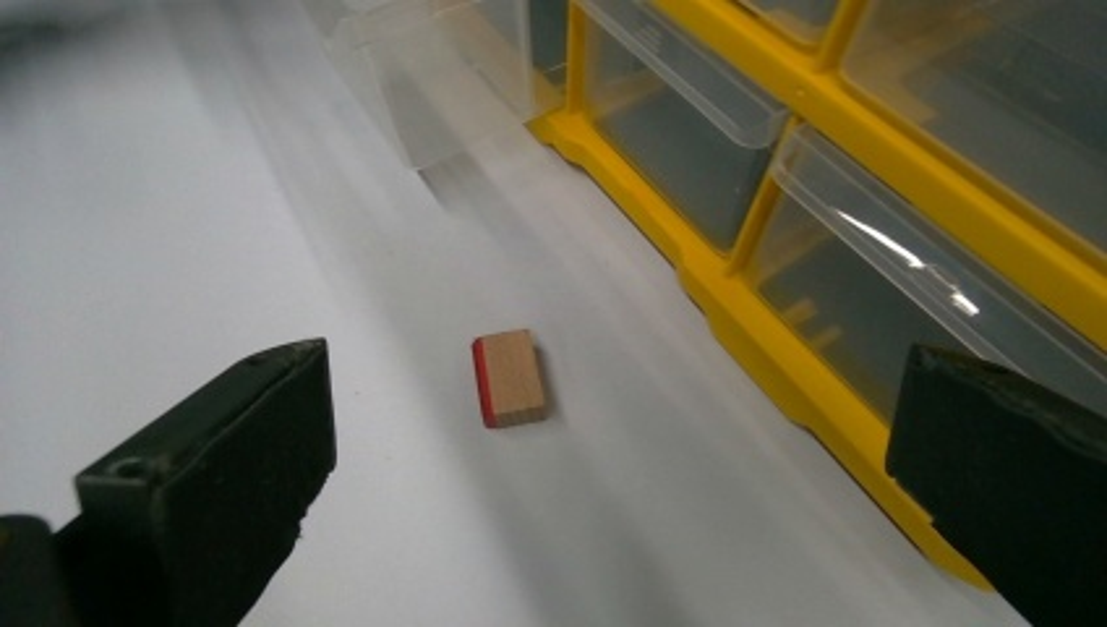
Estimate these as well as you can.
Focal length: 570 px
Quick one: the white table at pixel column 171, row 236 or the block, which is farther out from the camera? white table
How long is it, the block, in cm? 3.8
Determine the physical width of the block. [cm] 2.6
